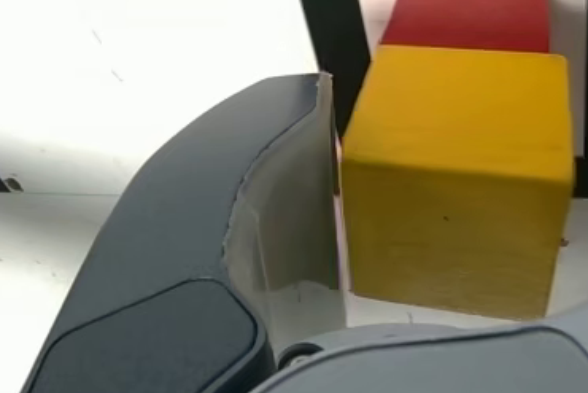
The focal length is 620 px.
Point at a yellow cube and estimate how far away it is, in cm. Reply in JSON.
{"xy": [458, 143], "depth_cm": 11.1}
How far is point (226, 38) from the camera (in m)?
0.201
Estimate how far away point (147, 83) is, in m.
0.223
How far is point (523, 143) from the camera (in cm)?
11.0
